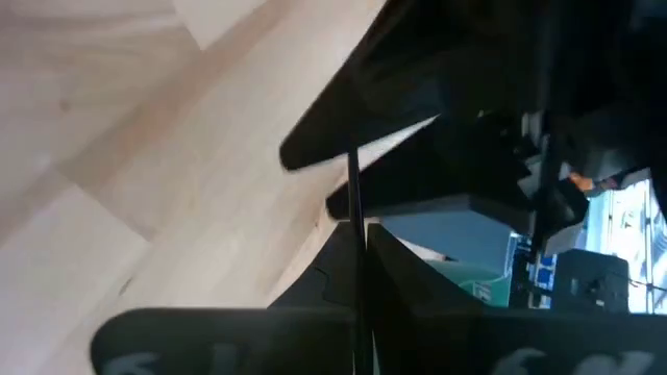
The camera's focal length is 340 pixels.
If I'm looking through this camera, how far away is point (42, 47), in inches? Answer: Along the camera's viewing axis, point (42, 47) is 4.3in out.
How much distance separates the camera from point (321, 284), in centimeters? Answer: Measured from the camera, point (321, 284) is 6.7cm away.
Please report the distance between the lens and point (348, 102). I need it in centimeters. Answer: Point (348, 102) has a depth from the camera of 10.4cm.
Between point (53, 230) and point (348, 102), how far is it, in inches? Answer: The straight-line distance between point (348, 102) and point (53, 230) is 4.5in.
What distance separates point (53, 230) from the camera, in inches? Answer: In camera coordinates, point (53, 230) has a depth of 4.7in.
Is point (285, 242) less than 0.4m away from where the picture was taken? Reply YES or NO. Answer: YES
